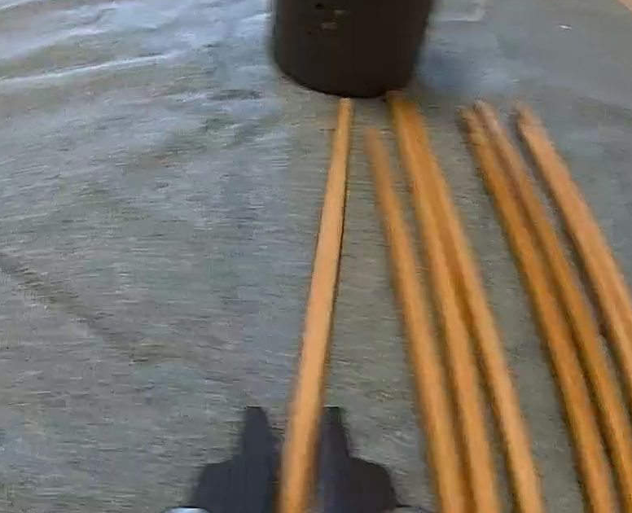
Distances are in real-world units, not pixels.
A straight line from point (261, 166) to point (96, 130) would be 7.4 cm long.
The depth of point (96, 130) is 19.2 cm.
The estimated depth of point (235, 176) from the camera is 18.2 cm.
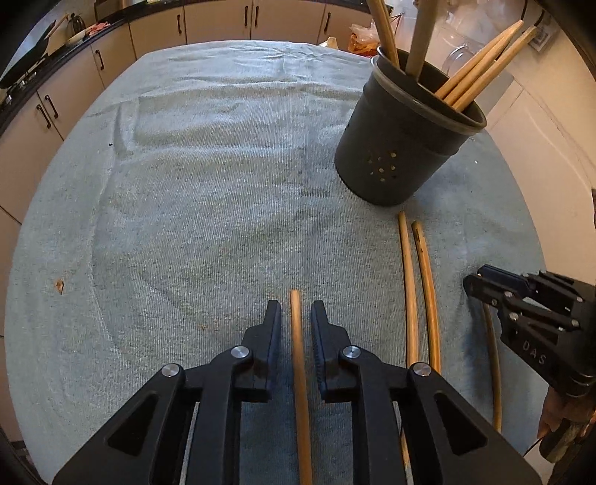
A straight line from point (396, 123) to point (123, 371) would be 21.9 cm long.
The depth of point (457, 168) is 21.6 cm.
The estimated depth of point (305, 224) from the camera is 15.2 cm.
